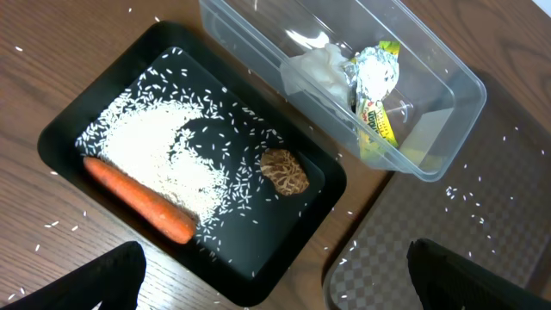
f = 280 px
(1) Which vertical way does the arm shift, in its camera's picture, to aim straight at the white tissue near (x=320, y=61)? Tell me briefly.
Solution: Should be up.
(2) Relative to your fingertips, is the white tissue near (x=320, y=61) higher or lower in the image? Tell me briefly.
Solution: The white tissue near (x=320, y=61) is higher in the image.
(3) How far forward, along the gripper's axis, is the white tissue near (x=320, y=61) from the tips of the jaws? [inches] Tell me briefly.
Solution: About 11.3 inches.
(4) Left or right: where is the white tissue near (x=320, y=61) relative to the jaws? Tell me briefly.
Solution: Going by the photo, right.
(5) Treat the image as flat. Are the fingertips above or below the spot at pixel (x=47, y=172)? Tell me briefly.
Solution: In the image, the fingertips are below the spot at pixel (x=47, y=172).
